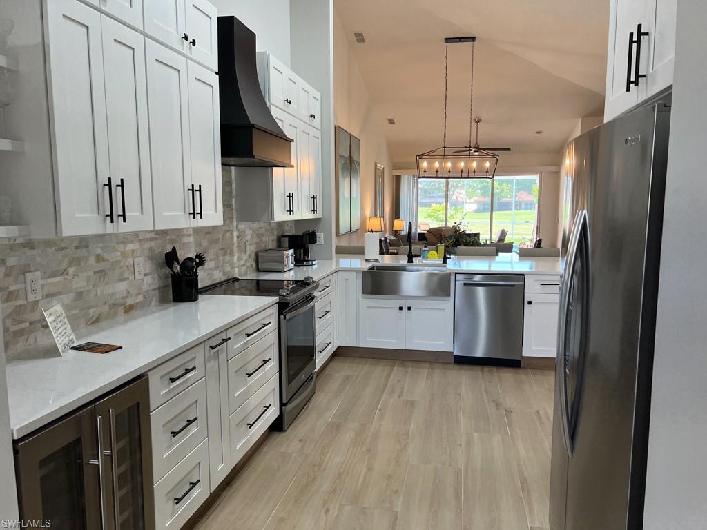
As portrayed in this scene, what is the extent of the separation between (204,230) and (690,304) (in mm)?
2918

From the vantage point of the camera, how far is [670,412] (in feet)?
3.51

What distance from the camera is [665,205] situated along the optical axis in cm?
115

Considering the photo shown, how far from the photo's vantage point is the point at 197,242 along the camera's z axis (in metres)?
3.29

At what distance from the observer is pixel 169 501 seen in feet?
6.51

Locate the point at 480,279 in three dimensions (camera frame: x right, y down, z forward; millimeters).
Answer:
(1132, 133, 4465)

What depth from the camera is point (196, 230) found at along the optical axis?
3281 mm

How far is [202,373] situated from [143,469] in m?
0.50

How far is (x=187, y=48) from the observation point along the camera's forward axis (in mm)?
2580

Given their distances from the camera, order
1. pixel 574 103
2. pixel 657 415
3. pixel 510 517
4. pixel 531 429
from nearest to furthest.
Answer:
pixel 657 415 → pixel 510 517 → pixel 531 429 → pixel 574 103

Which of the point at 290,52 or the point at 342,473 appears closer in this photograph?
the point at 342,473

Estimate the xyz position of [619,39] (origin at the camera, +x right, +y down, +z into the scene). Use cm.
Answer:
(102, -87, 192)

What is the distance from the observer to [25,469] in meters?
1.29

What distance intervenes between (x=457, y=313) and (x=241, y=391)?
2473mm

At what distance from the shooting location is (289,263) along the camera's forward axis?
436 centimetres

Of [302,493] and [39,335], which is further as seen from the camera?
[302,493]

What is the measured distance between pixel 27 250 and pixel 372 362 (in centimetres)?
330

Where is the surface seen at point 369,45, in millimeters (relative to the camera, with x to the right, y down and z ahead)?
(224, -3174, 7215)

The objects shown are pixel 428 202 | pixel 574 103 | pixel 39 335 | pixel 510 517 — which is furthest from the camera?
pixel 428 202

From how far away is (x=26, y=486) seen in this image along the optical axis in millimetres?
1291

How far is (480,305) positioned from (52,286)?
340cm

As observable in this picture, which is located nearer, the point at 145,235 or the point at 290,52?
the point at 145,235

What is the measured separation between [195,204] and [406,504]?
74.6 inches
